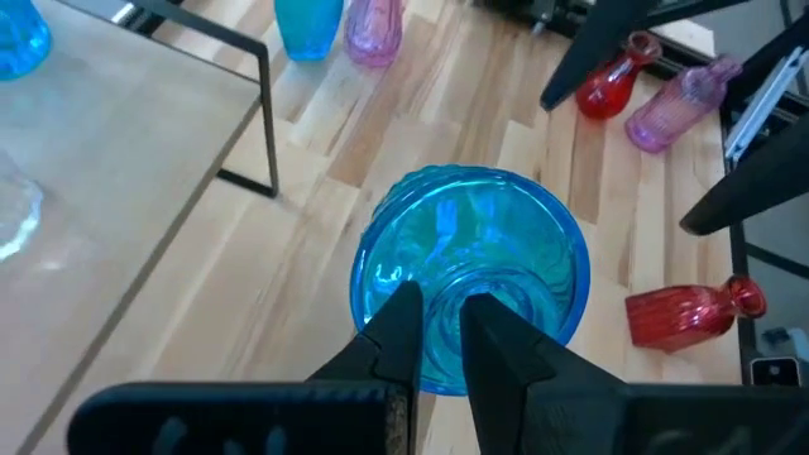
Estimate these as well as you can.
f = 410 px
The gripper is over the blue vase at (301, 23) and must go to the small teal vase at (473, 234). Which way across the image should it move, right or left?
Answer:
right
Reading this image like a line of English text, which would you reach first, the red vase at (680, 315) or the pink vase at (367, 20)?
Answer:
the pink vase
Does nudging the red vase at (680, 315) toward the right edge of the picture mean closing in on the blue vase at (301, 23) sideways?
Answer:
no
